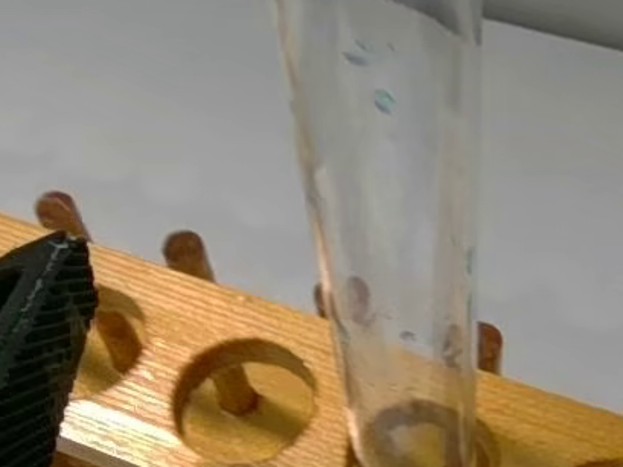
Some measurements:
Operator: How much farther away does the surface at <539, 28> sit than the wooden rack @ <133, 388>? Roughly is fine. Spell it out. (Use "unknown" if it's out of view.)
Robot: eighteen centimetres
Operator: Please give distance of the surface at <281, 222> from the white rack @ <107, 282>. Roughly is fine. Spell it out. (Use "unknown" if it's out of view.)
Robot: unknown
